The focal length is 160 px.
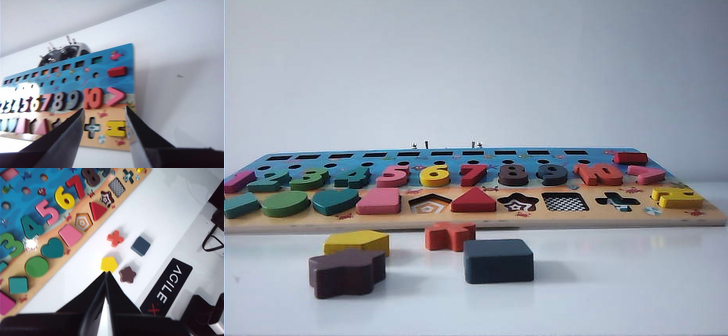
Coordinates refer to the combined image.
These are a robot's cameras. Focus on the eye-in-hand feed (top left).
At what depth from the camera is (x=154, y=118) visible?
0.25 metres

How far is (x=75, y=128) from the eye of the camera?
0.10m

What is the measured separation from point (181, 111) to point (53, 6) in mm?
572

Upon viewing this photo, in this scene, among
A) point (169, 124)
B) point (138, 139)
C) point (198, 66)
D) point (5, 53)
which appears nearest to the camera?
point (138, 139)

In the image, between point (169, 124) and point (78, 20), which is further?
point (78, 20)

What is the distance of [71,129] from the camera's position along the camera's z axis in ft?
0.29

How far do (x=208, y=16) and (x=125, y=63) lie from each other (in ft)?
0.71

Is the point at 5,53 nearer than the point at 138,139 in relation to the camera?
No

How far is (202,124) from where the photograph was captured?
8.25 inches

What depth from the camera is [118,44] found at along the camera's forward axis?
432 millimetres

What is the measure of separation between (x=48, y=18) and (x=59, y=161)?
2.217 feet

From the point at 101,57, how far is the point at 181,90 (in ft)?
0.51

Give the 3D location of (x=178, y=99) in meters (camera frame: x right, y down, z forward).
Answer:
(0.100, 0.025, 0.247)

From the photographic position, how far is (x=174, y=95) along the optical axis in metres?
0.26

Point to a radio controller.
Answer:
[63,53]

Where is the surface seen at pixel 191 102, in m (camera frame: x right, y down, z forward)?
(0.114, 0.028, 0.235)

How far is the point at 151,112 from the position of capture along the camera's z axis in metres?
0.25

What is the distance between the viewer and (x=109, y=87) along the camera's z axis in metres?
0.27
